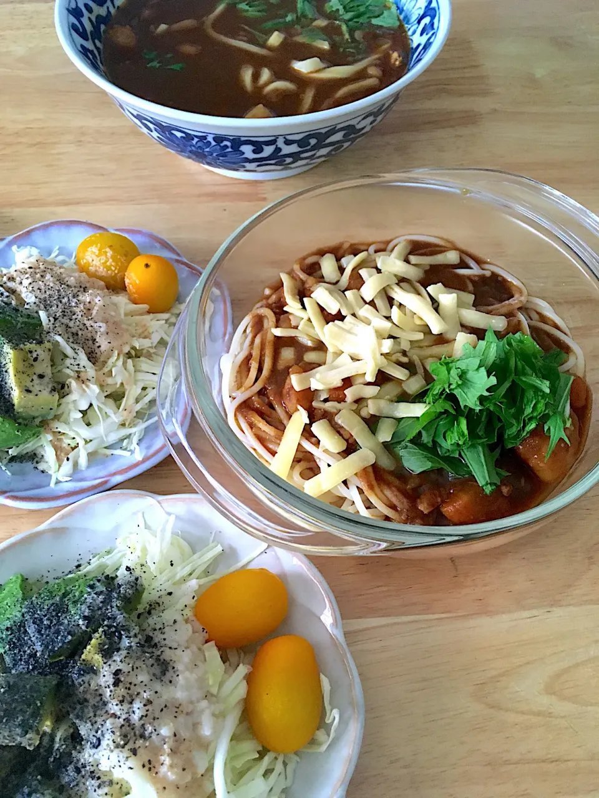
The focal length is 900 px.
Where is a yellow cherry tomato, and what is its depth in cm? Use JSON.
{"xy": [284, 694], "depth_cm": 30.8}
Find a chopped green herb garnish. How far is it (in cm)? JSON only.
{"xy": [485, 408], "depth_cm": 32.4}
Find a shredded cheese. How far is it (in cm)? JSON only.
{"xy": [339, 472], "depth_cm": 33.4}
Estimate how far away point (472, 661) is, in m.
0.33
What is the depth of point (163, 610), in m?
0.33
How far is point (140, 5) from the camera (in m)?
0.42
